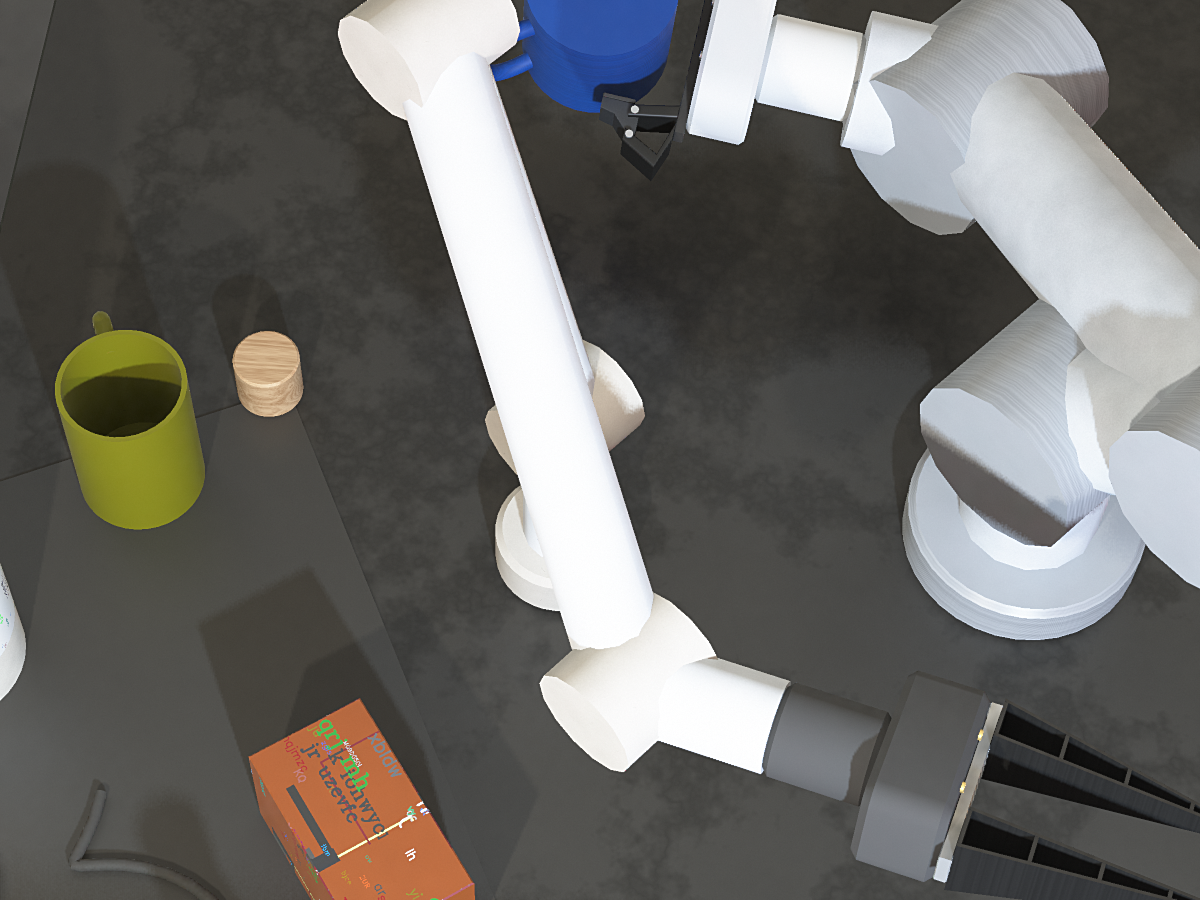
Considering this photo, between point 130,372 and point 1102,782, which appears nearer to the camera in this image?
point 1102,782

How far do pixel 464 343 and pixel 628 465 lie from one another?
0.129 meters

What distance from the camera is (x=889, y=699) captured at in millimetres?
1524

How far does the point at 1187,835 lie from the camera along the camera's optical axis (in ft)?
4.880

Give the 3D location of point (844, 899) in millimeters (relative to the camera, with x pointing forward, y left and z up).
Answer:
(1463, -132, -243)

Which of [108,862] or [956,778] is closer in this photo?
[956,778]

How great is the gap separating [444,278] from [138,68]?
0.255 m

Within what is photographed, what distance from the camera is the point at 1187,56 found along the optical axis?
1761 mm

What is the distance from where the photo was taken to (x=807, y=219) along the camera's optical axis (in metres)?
1.688

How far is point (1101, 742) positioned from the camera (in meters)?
1.514

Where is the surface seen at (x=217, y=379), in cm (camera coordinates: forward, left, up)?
(161.8, 22.9, 4.2)

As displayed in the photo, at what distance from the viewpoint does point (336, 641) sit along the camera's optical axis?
153.1 centimetres

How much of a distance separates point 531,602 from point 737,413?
17.9 centimetres

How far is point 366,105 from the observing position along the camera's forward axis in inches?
67.85

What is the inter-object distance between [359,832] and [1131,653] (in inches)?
18.11

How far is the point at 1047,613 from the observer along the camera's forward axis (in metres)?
1.517
